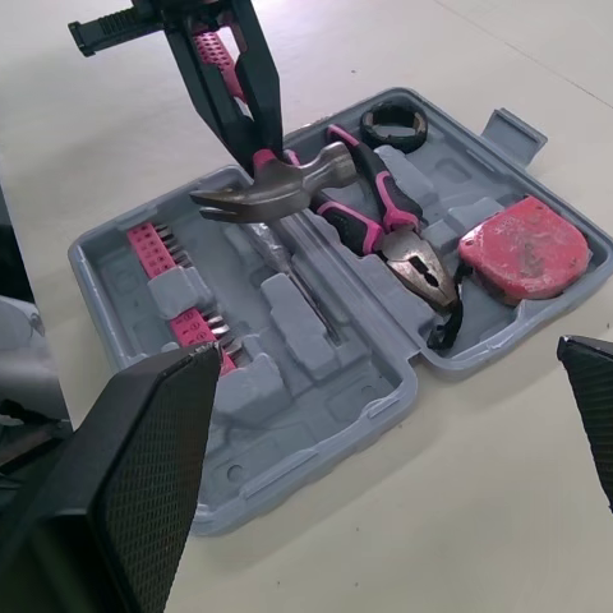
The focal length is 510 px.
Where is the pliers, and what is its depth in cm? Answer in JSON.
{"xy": [390, 236], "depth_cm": 28.0}
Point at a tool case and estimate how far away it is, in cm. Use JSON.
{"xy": [305, 401], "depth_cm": 23.9}
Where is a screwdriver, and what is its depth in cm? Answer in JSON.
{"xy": [262, 236], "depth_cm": 29.2}
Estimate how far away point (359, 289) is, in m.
0.260
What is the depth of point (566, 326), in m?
0.260
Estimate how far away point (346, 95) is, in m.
0.395
